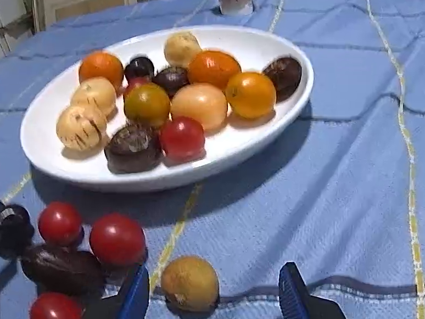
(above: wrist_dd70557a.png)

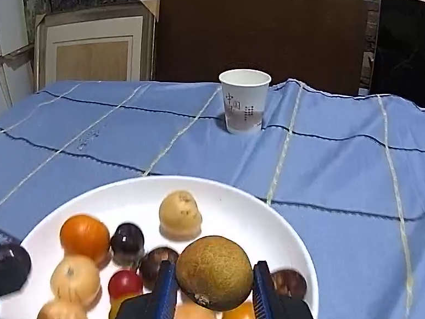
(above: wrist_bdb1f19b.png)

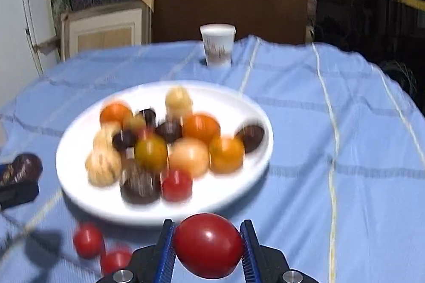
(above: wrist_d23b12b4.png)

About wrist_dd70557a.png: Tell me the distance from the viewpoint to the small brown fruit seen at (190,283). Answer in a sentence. I'd say 15.2 centimetres.
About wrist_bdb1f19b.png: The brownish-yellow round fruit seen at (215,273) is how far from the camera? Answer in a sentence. That's 11.1 centimetres.
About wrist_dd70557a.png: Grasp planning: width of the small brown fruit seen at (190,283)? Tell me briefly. Roughly 2.8 centimetres.
